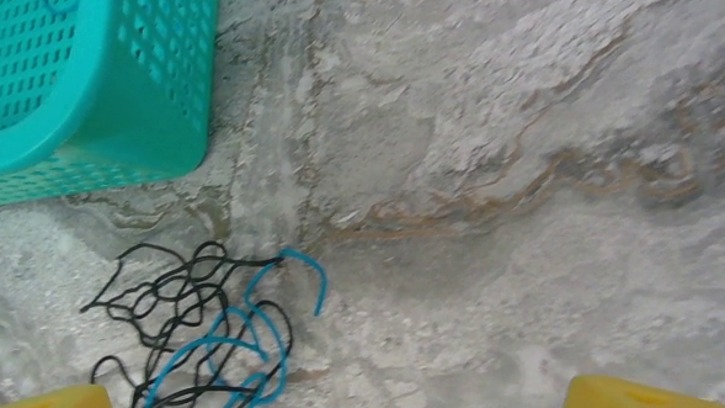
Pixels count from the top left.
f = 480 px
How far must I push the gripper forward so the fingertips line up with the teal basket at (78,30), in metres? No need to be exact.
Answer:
0.08 metres
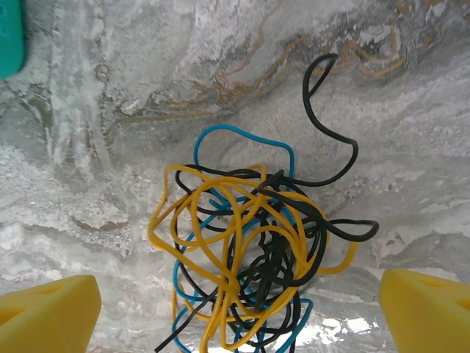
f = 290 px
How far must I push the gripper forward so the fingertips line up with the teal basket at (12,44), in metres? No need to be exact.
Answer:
0.11 metres
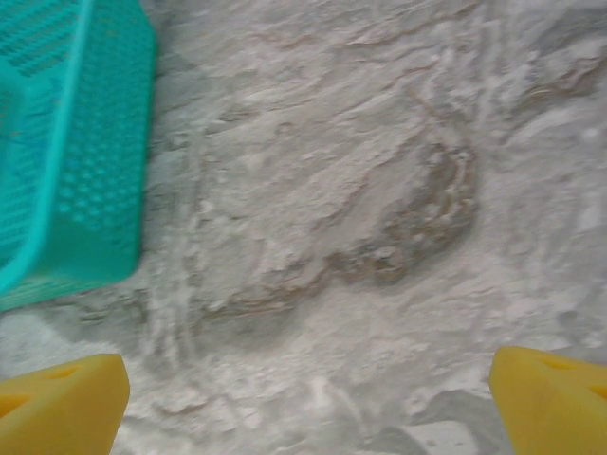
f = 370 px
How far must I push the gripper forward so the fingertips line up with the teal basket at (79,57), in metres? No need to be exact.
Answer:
0.19 metres
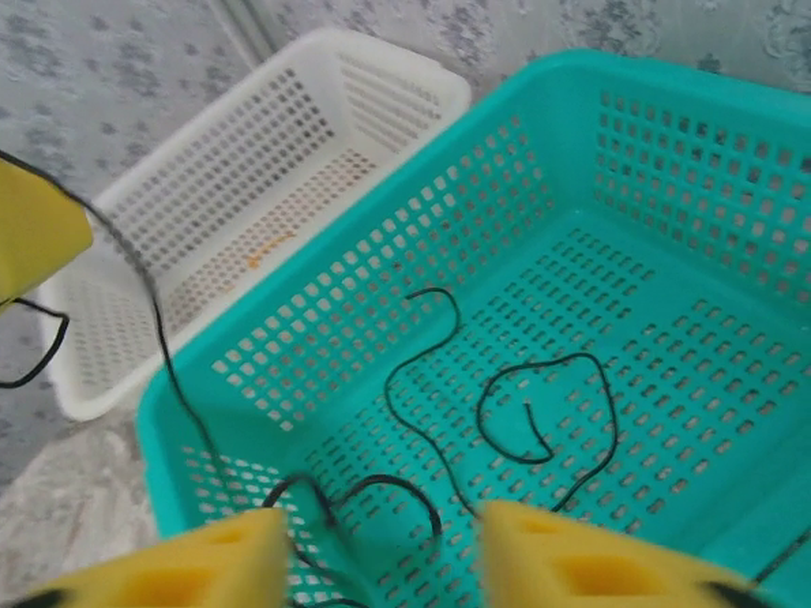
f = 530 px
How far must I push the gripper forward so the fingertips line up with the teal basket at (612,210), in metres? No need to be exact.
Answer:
0.29 metres
